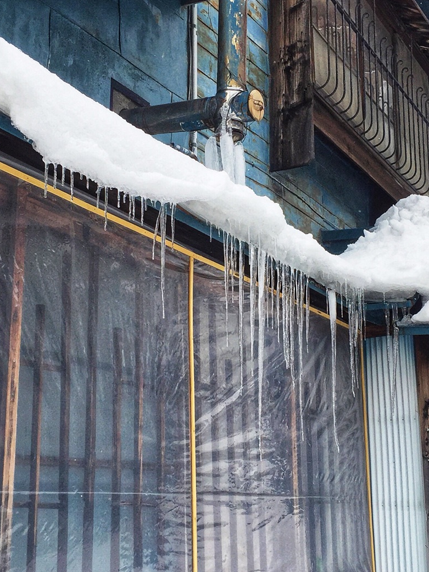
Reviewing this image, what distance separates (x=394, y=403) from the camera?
6167 millimetres

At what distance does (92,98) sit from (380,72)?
12.0 ft

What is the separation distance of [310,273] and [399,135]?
12.3 ft

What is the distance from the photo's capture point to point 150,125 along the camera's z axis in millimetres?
4467

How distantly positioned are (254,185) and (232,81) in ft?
5.13

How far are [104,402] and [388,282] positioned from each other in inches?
99.7

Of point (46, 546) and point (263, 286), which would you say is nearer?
point (46, 546)

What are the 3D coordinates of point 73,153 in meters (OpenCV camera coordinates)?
(-0.49, -0.46, 2.84)

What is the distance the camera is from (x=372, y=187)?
27.1ft

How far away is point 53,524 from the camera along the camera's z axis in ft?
9.61

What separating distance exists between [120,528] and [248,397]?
128cm

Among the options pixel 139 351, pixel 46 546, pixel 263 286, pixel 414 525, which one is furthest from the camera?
pixel 414 525

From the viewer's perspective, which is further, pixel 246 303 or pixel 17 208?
pixel 246 303

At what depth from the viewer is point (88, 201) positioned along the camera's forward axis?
3.27 metres

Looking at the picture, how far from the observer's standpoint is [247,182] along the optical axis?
230 inches

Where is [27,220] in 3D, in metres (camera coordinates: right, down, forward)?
(-0.68, -0.24, 3.01)

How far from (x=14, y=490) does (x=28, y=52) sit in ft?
8.20

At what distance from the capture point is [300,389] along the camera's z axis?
489 cm

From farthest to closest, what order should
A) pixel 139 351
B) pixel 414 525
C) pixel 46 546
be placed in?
pixel 414 525 → pixel 139 351 → pixel 46 546

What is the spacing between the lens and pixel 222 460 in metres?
3.98

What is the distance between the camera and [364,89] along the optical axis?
6899 mm

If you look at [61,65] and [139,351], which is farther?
[61,65]

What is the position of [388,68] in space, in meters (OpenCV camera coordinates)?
(1.66, -2.07, 7.76)
